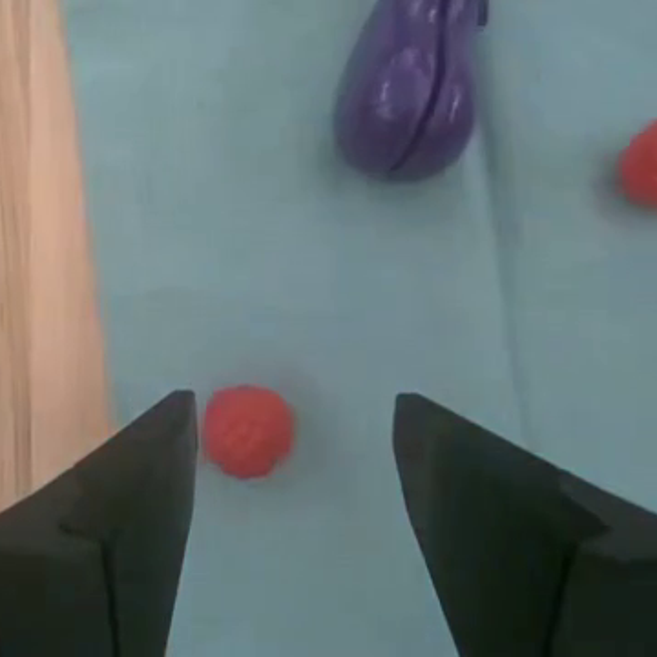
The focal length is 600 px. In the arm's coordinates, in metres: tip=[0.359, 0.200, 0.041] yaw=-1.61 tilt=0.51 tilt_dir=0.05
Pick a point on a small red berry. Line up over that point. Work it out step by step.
Small red berry: at (247, 431)
Where the gripper would land: (299, 423)
Error right in the image ≈ -0.012 m
Error up in the image ≈ -0.002 m
Image right, in the arm's axes = (cos(yaw), sin(yaw)) = (cos(-1.61), sin(-1.61)) = (-0.039, -0.999)
Image up, in the arm's axes = (-sin(yaw), cos(yaw)) = (0.999, -0.039)
Move = error right × image right + error up × image up = -0.012 × (-0.039, -0.999) + (-0.002) × (0.999, -0.039) = (-0.002, 0.012) m
Target = tip + move = (0.359, 0.200) + (-0.002, 0.012) = (0.357, 0.212) m
Distance to move = √((-0.002)² + 0.012²) = 0.012 m
Already lined up (within 0.02 m)? 0.012 < 0.02, so yes
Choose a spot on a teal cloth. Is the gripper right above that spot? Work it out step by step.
Teal cloth: at (615, 365)
Where the gripper would land: (299, 423)
Error right in the image ≈ 0.084 m
Error up in the image ≈ 0.014 m
Image right, in the arm's axes = (cos(yaw), sin(yaw)) = (cos(-1.61), sin(-1.61)) = (-0.039, -0.999)
Image up, in the arm's axes = (-sin(yaw), cos(yaw)) = (0.999, -0.039)
Move = error right × image right + error up × image up = 0.084 × (-0.039, -0.999) + 0.014 × (0.999, -0.039) = (0.011, -0.084) m
Target = tip + move = (0.359, 0.200) + (0.011, -0.084) = (0.370, 0.116) m
Distance to move = √(0.011² + (-0.084)²) = 0.085 m
Lined up (within 0.02 m)? 0.085 ≥ 0.02, so no
